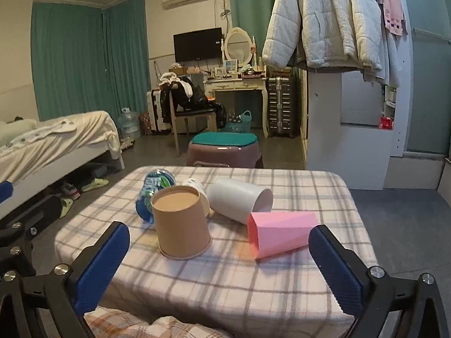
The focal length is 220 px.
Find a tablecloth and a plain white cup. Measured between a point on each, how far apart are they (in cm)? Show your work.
Tablecloth: pixel (255, 287), depth ~ 24.2 cm
Plain white cup: pixel (241, 200), depth ~ 33.9 cm
Difference in the image plane ~ 10.1 cm
Depth difference = 33.9 - 24.2 = 9.7 cm
Total distance = sqrt(difference in the image plane**2 + depth difference**2) = sqrt(10.1**2 + 9.7**2) = 14.0 cm
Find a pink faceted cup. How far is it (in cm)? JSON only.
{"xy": [281, 233], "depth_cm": 27.0}
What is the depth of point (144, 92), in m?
3.327
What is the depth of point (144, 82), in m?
3.272
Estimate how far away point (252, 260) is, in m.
0.289
